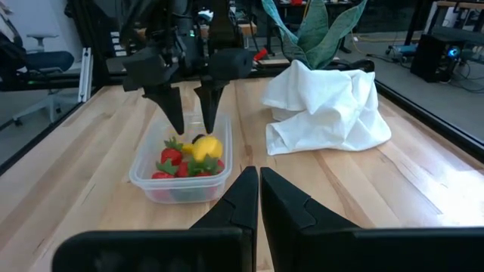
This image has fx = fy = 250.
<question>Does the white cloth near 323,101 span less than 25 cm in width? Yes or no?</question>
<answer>Yes</answer>
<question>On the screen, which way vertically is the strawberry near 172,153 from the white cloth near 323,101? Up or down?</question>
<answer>Down</answer>
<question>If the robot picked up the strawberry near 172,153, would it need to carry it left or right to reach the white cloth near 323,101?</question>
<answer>Right</answer>
